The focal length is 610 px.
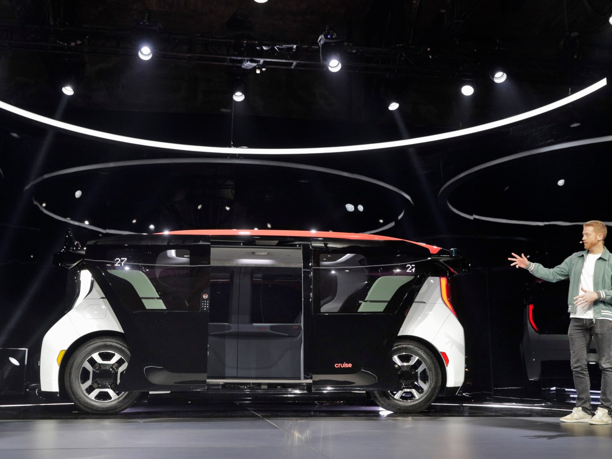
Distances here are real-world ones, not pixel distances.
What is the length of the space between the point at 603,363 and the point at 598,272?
0.66 metres

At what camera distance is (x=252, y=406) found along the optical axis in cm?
573

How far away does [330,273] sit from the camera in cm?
502

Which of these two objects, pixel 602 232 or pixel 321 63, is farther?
pixel 321 63

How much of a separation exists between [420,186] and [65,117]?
484 centimetres

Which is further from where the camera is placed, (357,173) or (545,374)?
(357,173)

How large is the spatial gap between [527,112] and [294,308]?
4.30 m

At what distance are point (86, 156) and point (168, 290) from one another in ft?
12.8

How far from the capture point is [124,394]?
4.82 metres

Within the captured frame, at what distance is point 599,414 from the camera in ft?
14.4

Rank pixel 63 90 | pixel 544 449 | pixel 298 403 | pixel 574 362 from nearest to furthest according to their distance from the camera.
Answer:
pixel 544 449
pixel 574 362
pixel 298 403
pixel 63 90

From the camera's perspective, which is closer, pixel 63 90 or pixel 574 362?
pixel 574 362

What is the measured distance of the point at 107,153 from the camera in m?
8.05

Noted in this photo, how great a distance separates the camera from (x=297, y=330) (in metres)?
4.95

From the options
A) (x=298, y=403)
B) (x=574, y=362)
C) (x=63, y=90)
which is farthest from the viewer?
(x=63, y=90)

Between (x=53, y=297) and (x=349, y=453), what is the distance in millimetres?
5663

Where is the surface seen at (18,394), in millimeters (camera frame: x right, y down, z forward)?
(-3204, 1834, 6771)

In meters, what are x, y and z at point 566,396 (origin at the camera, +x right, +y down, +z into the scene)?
(2.83, 1.81, 6.59)

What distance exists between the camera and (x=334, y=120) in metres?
9.24

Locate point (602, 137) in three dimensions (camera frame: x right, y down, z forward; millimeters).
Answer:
(3536, -1101, 7241)

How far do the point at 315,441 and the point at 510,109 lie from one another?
736cm

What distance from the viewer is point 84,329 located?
15.6 feet

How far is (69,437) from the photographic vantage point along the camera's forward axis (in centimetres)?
354
